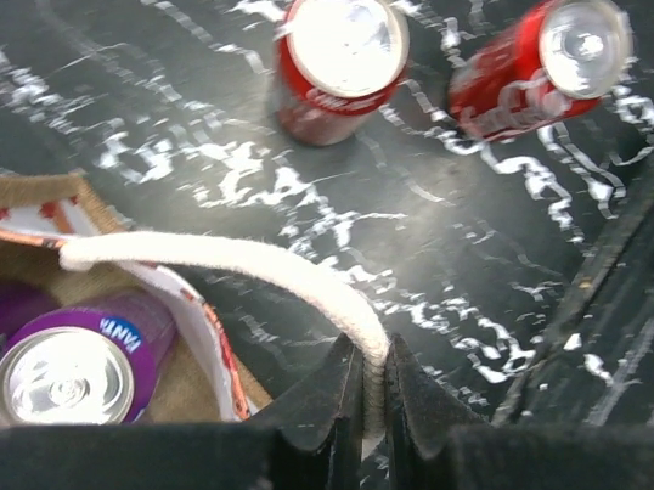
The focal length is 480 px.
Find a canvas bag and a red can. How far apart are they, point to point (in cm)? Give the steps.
Canvas bag: pixel (55, 223), depth: about 26.8 cm
Red can: pixel (543, 73), depth: about 25.2 cm
Offset across the image: about 28.2 cm
Depth offset = 26.8 - 25.2 = 1.6 cm
Straight-line distance = sqrt(offset across the image^2 + depth offset^2) = sqrt(28.2^2 + 1.6^2) = 28.2 cm
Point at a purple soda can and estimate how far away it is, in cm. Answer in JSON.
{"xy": [82, 365], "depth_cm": 18.0}
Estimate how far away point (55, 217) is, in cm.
26.9
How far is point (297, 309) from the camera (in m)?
0.341
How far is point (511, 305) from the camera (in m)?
0.387
